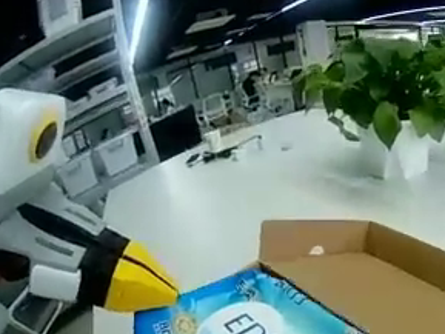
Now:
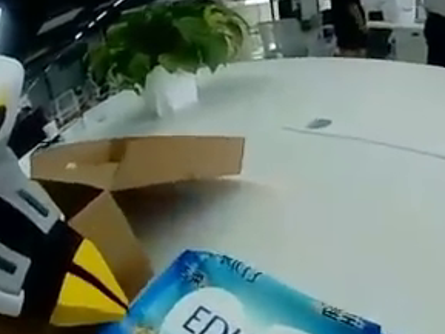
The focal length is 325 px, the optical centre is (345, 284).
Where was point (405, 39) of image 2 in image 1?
out of view
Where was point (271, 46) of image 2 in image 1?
hidden
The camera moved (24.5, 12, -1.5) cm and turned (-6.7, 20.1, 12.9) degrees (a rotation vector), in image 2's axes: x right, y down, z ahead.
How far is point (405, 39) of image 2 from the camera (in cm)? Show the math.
In image 1: out of view, so can't triangulate
Depth ≈ 227.6 cm
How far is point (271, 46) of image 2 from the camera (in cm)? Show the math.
In image 1: hidden, so can't triangulate
Depth ≈ 259.0 cm
